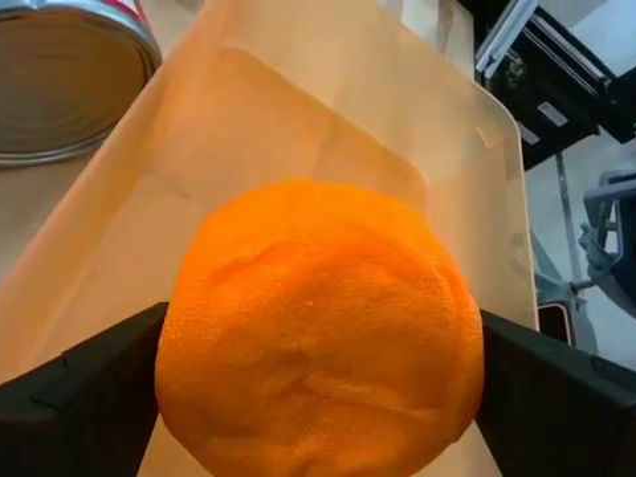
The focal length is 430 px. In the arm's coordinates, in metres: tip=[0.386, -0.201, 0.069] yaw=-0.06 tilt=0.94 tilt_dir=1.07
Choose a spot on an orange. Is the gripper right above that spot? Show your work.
Orange: pixel (317, 333)
Going straight down, the gripper lands at: (313, 317)
Offset right in the image ≈ -0.017 m
Offset up in the image ≈ -0.012 m
Image right, in the arm's axes = (cos(yaw), sin(yaw)) = (cos(-0.06), sin(-0.06)) = (0.998, -0.060)
Image up, in the arm's axes = (-sin(yaw), cos(yaw)) = (0.060, 0.998)
Move = offset right · image right + offset up · image up = -0.017 · (0.998, -0.060) + (-0.012) · (0.060, 0.998) = (-0.018, -0.011) m
Target = tip + move = (0.386, -0.201) + (-0.018, -0.011) = (0.368, -0.212) m
Length of the move = √((-0.018)² + (-0.011)²) = 0.021 m
Lined up (within 0.02 m)? 0.021 ≥ 0.02, so no
